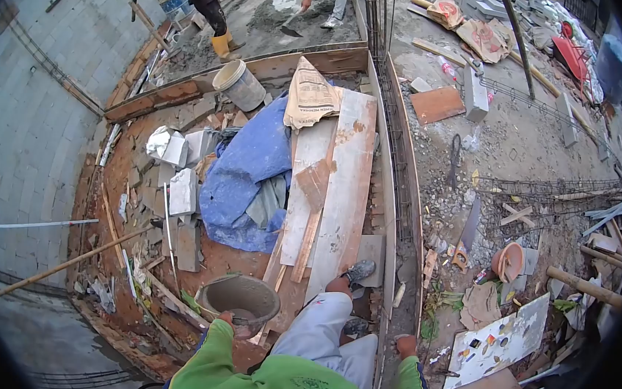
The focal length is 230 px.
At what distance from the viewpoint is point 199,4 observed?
1333 mm

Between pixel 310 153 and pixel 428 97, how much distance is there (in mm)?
1079

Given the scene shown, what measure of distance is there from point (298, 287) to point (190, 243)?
2.791ft

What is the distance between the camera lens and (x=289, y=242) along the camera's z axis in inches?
50.70

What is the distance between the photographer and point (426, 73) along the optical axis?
61.16 inches

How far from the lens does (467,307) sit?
41.85 inches

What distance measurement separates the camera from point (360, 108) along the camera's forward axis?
135.6cm

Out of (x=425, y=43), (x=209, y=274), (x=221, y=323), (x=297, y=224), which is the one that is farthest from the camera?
(x=425, y=43)

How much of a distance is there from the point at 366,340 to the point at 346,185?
2.803 ft

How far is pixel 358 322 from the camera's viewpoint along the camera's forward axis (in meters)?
1.15

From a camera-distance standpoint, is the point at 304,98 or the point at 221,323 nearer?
the point at 221,323

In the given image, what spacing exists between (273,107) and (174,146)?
0.77m

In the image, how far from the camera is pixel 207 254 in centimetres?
152.5

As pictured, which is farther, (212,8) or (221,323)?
(212,8)

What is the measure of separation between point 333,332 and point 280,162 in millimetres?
986

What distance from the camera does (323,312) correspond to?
0.66 meters

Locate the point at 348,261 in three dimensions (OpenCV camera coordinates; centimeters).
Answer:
(21.9, 39.1, 125.6)

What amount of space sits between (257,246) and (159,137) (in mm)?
1071

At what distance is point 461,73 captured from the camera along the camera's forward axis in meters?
1.49

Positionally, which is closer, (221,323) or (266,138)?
(221,323)

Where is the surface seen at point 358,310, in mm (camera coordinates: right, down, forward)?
(290, 710, 1221)

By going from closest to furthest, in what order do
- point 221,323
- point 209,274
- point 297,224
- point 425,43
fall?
point 221,323 < point 297,224 < point 209,274 < point 425,43

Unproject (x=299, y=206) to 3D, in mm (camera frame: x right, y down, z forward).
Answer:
(-69, 70, 1313)
